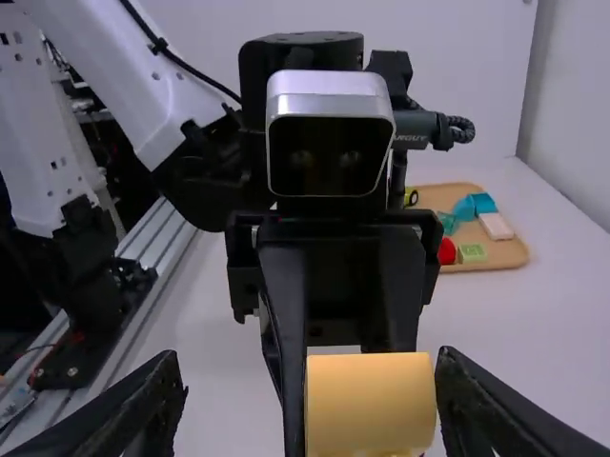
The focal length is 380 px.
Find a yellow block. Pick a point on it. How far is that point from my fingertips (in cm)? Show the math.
Where the fingertips would meet: at (308, 369), depth ≈ 9.5 cm
Yellow block: at (369, 402), depth ≈ 9.1 cm
Ahead = object depth - fingertip depth = 9.1 - 9.5 = -0.4 cm
Right of the fingertips ≈ 1.5 cm
Down from the fingertips ≈ 0.7 cm
Distance = sqrt(ahead^2 + right^2 + down^2) = sqrt((-0.4)^2 + 1.5^2 + 0.7^2) = 1.7 cm
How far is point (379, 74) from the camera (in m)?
0.138
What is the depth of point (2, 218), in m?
0.365
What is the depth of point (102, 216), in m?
0.412
